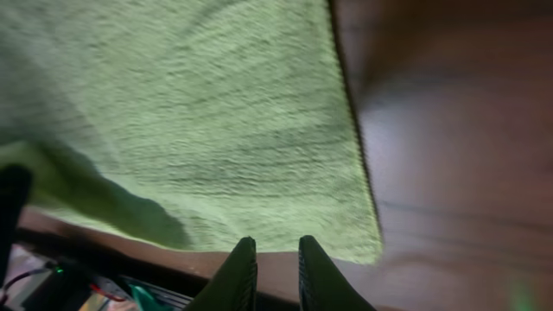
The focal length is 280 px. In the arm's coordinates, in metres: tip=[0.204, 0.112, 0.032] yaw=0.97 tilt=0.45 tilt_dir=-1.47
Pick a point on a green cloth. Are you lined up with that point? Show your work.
Green cloth: pixel (175, 116)
Where the gripper would land: (310, 166)
Gap right in the image: about -0.071 m
Gap up in the image: about 0.011 m
Image right, in the arm's axes = (cos(yaw), sin(yaw)) = (cos(0.97), sin(0.97)) = (0.565, 0.825)
Image up, in the arm's axes = (-sin(yaw), cos(yaw)) = (-0.825, 0.565)
Move = gap right * image right + gap up * image up = -0.071 * (0.565, 0.825) + 0.011 * (-0.825, 0.565) = (-0.049, -0.052) m
Target = tip + move = (0.204, 0.112) + (-0.049, -0.052) = (0.155, 0.060) m
Distance to move = sqrt((-0.049)^2 + (-0.052)^2) = 0.071 m
Lined up (within 0.02 m)? 0.071 >= 0.02, so no
